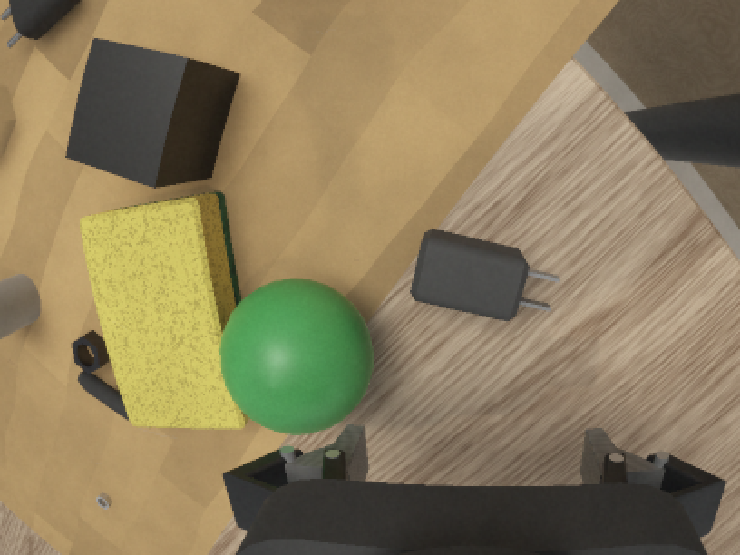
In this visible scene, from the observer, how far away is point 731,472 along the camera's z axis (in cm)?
22.2

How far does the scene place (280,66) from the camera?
0.21 meters

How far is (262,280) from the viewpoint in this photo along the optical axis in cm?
23.4

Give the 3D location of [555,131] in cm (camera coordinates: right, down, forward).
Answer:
(7.5, -6.1, 19.7)

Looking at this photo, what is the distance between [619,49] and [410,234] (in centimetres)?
86.8

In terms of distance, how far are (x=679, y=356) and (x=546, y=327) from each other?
70 millimetres

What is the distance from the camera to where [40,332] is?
26.8cm

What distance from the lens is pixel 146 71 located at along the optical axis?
0.558ft

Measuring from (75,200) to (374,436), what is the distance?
19.7 centimetres

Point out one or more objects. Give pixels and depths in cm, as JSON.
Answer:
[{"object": "sponge", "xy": [165, 307], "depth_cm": 21.4}, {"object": "charger", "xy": [472, 276], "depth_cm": 19.0}, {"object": "cube", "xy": [149, 115], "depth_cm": 17.4}, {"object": "ball", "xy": [296, 356], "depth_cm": 17.5}, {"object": "plug", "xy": [102, 392], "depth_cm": 25.7}]

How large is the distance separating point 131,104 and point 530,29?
160mm

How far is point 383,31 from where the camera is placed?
0.652 ft

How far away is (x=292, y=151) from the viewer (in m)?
0.22

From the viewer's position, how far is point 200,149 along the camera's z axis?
0.20 meters

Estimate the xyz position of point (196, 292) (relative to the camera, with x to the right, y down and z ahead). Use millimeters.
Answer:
(-73, 6, 210)
